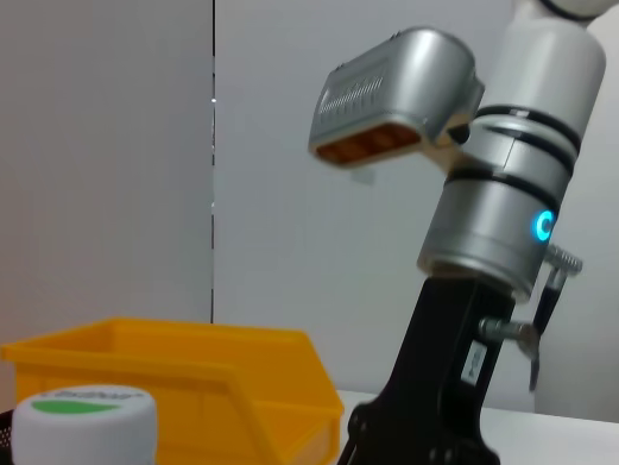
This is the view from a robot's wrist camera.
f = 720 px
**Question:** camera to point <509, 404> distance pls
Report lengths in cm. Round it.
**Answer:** Depth: 85 cm.

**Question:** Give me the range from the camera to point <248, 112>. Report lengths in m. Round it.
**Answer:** 0.92 m or so.

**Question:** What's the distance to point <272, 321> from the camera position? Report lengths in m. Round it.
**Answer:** It's about 0.93 m away.

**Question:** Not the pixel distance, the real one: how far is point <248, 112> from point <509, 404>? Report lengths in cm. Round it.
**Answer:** Best guess: 48 cm.

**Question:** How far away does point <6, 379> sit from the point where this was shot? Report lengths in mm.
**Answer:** It's 625 mm away.

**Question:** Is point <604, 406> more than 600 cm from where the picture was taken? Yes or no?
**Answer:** no

